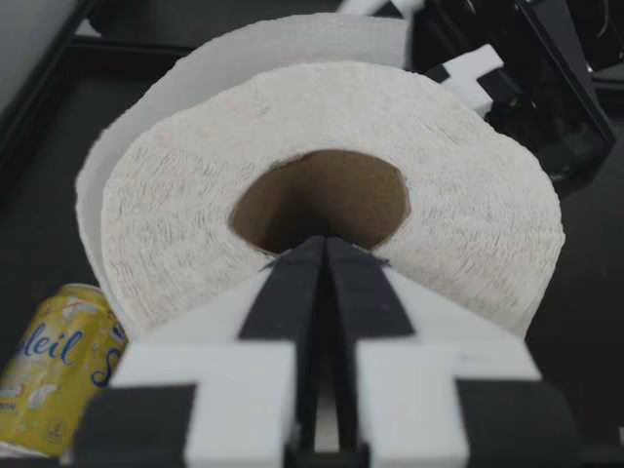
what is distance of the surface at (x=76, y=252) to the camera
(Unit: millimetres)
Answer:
418 mm
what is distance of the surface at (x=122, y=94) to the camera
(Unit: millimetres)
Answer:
508 mm
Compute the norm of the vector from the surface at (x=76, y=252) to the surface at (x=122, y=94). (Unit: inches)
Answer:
6.1 in
